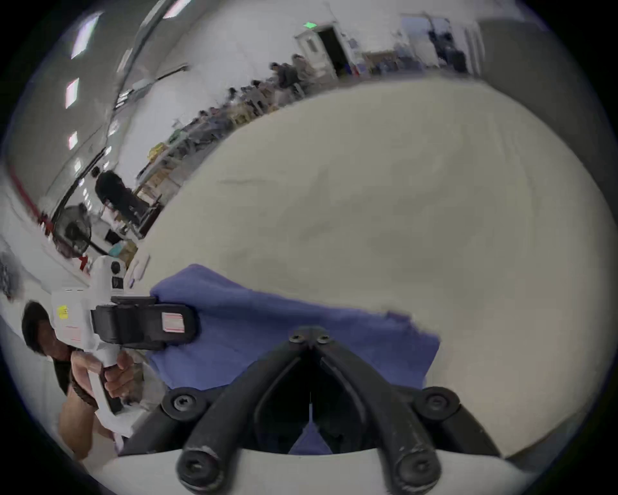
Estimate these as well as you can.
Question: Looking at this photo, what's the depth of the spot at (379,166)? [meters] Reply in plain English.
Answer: The z-distance from the camera to the spot at (379,166) is 0.327 m.

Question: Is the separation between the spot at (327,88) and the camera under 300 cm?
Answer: No

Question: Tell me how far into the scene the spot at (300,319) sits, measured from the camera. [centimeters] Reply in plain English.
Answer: From the lens, the spot at (300,319) is about 21.0 cm away.

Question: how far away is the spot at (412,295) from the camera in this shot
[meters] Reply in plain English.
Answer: Measured from the camera, the spot at (412,295) is 0.185 m away.

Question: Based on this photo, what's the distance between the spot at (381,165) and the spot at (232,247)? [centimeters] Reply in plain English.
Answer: The spot at (381,165) and the spot at (232,247) are 34.6 cm apart.

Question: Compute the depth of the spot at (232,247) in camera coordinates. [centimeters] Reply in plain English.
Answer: The range from the camera to the spot at (232,247) is 35.6 cm.

